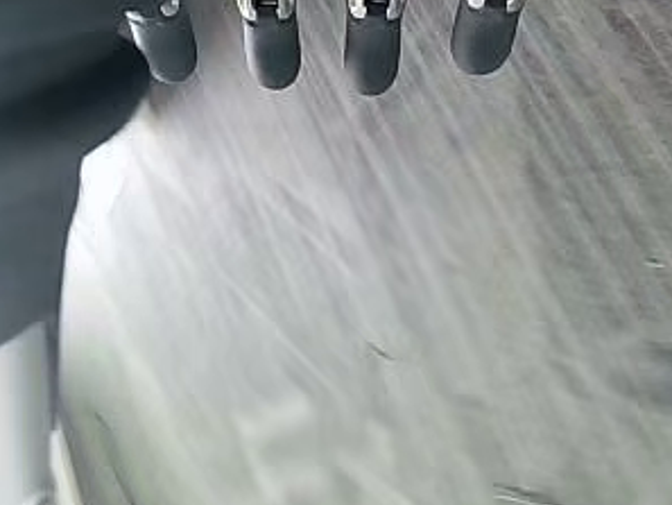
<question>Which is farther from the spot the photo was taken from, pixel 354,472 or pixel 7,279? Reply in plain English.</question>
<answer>Pixel 354,472 lies farther out.</answer>
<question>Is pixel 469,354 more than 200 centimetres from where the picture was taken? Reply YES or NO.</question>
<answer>NO</answer>
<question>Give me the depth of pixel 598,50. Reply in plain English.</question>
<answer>Approximately 69.3 centimetres.</answer>
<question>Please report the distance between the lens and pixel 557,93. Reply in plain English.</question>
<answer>It's about 74.0 centimetres away.</answer>
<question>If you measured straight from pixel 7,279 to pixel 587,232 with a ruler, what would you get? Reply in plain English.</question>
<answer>It comes to 74.0 centimetres.</answer>
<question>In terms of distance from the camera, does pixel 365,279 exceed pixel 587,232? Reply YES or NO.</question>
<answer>YES</answer>
